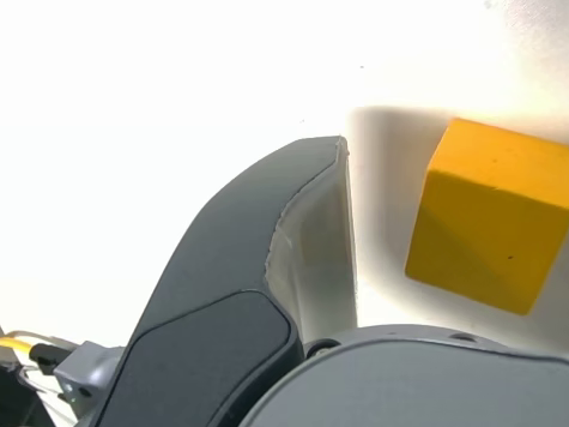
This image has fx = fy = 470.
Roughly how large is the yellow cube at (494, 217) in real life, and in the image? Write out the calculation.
Physical size ≈ 5.4 cm
Endpoints: (473, 299), (516, 133)
Size in the image = sqrt((516 - 473)^2 + (299 - 133)^2) = 171 px
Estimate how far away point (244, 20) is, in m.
0.17
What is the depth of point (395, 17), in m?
0.15
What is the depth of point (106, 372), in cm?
31.7
